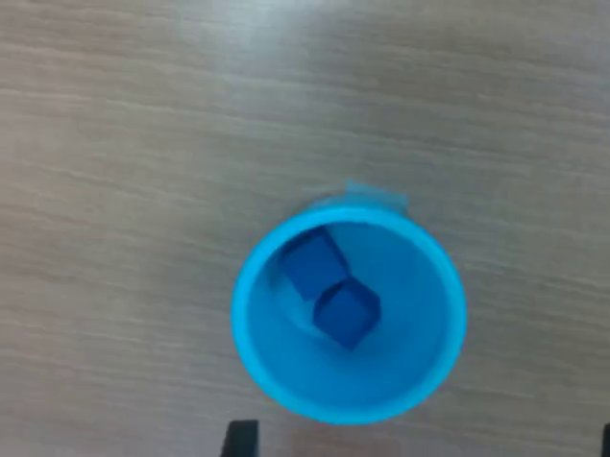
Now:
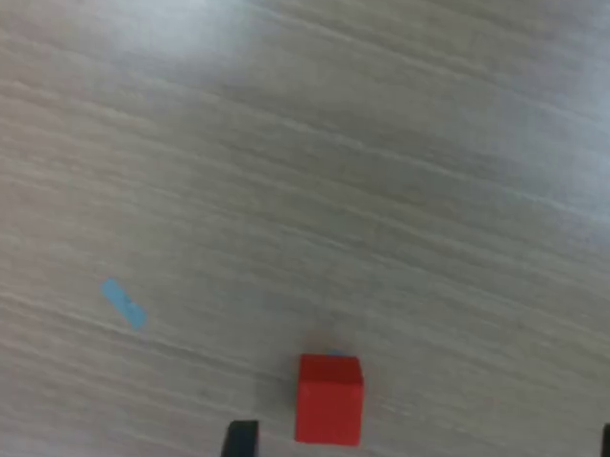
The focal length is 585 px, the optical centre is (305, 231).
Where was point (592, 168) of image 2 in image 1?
out of view
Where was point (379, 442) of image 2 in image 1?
out of view
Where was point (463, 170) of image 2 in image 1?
out of view
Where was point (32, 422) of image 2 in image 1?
[595, 377]
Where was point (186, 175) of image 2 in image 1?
out of view
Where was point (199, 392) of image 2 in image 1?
out of view
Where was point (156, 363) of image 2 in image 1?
out of view
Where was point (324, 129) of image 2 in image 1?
out of view
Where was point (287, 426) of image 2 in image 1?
out of view
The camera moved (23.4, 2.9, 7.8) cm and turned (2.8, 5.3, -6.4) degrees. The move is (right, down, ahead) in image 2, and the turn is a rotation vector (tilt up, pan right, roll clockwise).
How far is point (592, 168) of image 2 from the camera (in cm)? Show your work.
Match in image 1: out of view, so can't triangulate
Estimated depth ≈ 23.4 cm
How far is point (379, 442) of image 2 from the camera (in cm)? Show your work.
Match in image 1: out of view, so can't triangulate
Estimated depth ≈ 25.5 cm
